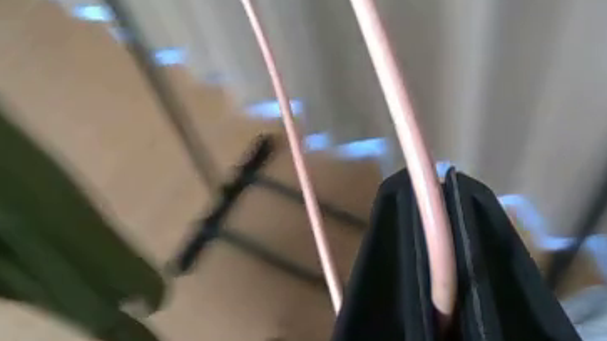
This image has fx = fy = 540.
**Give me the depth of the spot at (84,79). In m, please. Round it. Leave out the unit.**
1.54

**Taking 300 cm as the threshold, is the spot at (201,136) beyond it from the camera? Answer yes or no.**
no

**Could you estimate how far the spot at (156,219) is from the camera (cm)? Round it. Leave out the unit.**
129

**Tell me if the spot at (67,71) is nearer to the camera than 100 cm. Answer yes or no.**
no

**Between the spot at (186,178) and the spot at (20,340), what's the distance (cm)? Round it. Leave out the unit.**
47

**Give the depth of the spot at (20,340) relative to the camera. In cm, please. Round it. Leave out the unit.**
121

